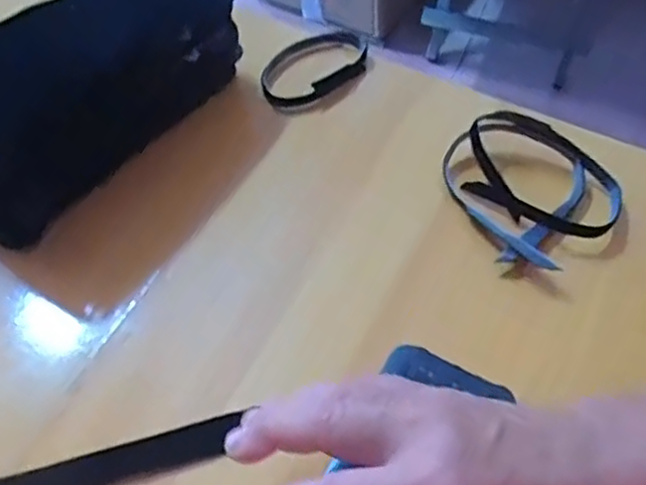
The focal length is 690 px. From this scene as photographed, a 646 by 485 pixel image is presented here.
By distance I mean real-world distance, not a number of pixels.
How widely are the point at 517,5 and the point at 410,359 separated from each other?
1260 millimetres

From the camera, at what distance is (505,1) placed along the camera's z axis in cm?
143.8

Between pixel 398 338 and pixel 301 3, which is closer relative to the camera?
pixel 398 338

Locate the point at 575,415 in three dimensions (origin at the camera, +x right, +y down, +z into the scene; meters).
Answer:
(0.102, 0.070, 0.278)

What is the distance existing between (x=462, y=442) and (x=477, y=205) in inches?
7.99

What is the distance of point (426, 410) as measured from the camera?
27.3cm

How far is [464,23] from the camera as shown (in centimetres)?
119.0

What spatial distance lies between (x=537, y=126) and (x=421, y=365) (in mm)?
177

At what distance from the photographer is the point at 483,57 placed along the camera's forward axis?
1.22m

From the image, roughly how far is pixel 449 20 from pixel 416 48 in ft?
0.27

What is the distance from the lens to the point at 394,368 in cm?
36.8

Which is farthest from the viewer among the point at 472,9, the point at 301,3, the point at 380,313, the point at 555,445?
the point at 472,9

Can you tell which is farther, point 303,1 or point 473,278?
point 303,1

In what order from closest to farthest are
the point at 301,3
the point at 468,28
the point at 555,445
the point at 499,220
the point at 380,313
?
1. the point at 555,445
2. the point at 499,220
3. the point at 380,313
4. the point at 468,28
5. the point at 301,3

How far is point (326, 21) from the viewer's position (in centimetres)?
131.5

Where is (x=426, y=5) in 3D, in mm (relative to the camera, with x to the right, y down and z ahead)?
(182, -415, 1205)

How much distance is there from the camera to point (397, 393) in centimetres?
28.6

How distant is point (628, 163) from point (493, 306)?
0.478ft

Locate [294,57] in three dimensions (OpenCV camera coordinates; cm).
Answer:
(-2.0, -13.2, 49.0)

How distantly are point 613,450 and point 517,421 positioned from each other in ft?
0.12

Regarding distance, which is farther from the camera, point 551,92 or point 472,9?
point 472,9

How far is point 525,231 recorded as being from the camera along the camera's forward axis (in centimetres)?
41.9

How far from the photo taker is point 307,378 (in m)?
0.51
